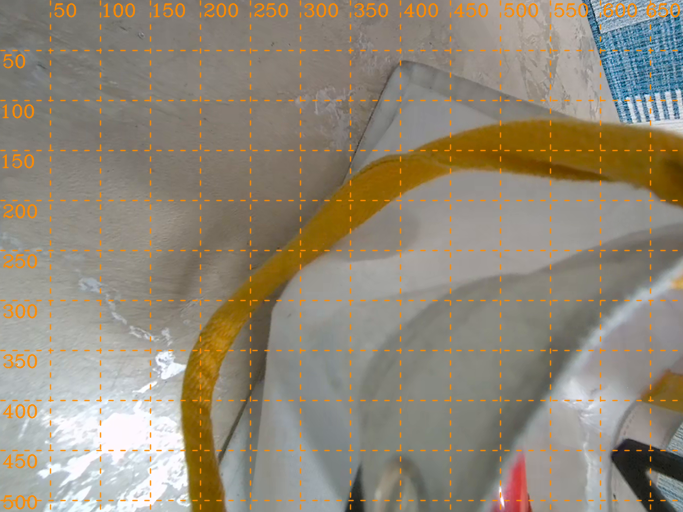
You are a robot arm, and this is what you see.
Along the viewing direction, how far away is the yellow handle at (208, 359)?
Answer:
about 0.196 meters
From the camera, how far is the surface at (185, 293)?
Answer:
about 0.197 meters
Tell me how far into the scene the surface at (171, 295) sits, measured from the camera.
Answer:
about 0.193 meters
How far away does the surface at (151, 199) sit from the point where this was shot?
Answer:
about 0.180 meters
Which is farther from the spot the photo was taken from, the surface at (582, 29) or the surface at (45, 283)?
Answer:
the surface at (582, 29)
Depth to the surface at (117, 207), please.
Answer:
about 0.174 meters
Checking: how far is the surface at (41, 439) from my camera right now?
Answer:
about 0.178 meters
